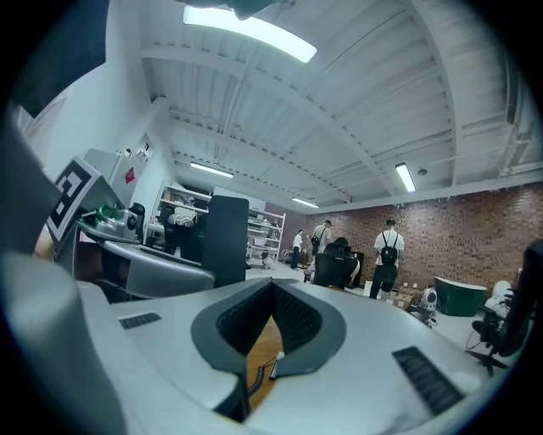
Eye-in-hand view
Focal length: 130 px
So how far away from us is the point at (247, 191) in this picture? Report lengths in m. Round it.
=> 4.56 m
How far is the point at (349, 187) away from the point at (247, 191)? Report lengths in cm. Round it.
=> 344 cm
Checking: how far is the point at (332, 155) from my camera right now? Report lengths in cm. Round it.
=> 246 cm
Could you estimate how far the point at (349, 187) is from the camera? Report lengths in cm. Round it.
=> 356 cm
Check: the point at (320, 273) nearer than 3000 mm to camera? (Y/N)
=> Y
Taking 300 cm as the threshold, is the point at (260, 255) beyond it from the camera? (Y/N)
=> Y
